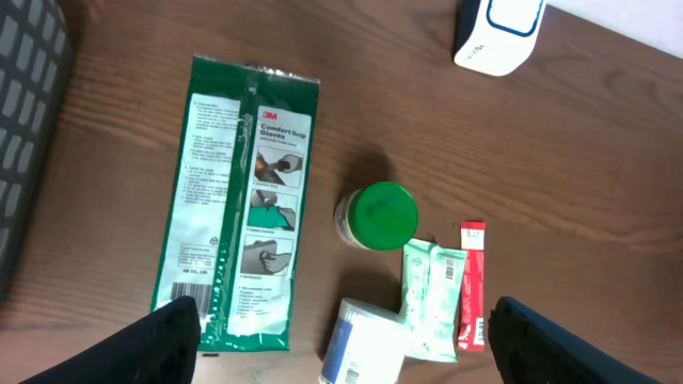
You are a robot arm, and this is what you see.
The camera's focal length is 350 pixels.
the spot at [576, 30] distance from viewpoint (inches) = 21.2
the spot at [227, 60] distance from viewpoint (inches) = 15.4
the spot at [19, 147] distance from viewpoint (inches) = 10.8
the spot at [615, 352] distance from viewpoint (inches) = 19.1
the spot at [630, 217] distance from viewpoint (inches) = 20.6
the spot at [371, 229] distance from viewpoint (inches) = 12.8
